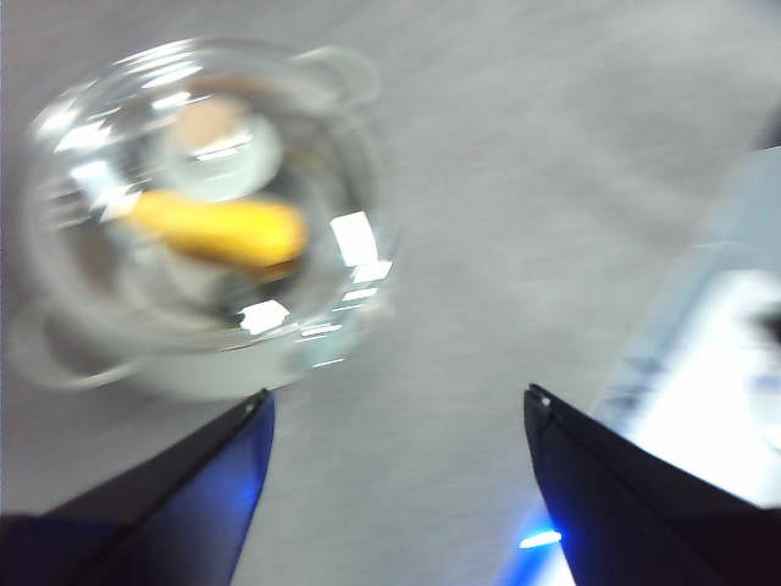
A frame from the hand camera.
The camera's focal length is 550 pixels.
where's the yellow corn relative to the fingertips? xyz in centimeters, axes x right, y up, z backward (-11.4, 6.7, -22.0)
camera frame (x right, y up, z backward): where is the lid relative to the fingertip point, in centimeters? (-11.0, 11.5, -19.9)
